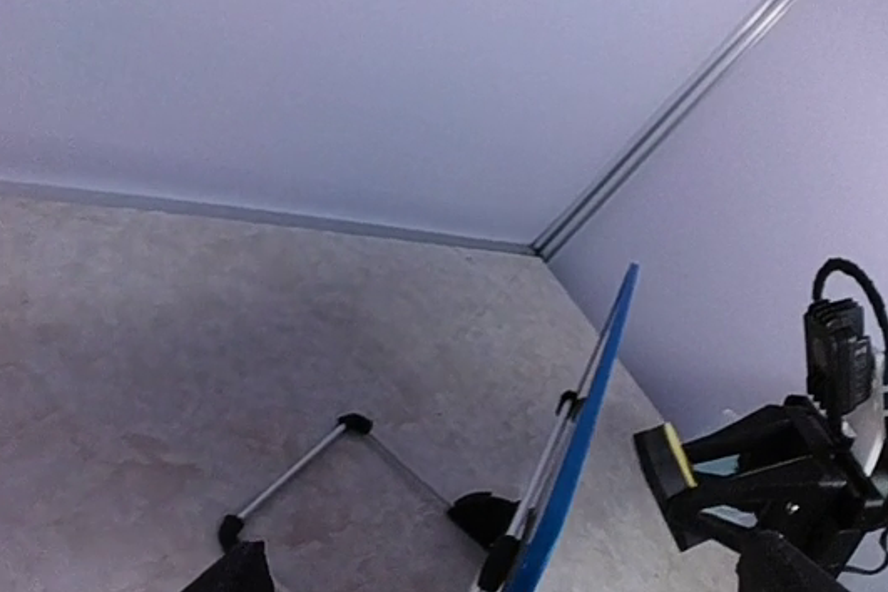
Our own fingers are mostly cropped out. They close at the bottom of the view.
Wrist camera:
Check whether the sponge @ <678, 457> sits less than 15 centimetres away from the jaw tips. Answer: no
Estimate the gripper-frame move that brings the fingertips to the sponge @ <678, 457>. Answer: right: 8.7 centimetres; down: 10.9 centimetres; forward: 14.3 centimetres
